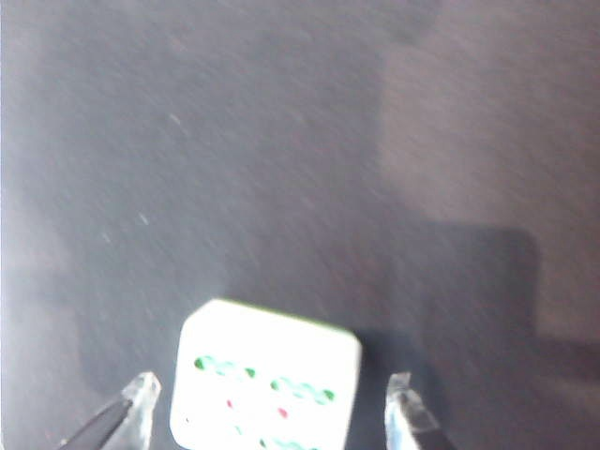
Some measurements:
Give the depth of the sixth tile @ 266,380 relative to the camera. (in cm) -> Around 10.8 centimeters.
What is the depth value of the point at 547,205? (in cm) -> Its depth is about 10.8 centimeters.
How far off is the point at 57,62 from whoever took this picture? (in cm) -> About 13.1 centimeters.
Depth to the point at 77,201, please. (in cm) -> About 13.5 centimeters.
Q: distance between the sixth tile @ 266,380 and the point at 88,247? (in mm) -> My estimate is 74 millimeters.
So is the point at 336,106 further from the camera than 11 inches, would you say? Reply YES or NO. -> NO.
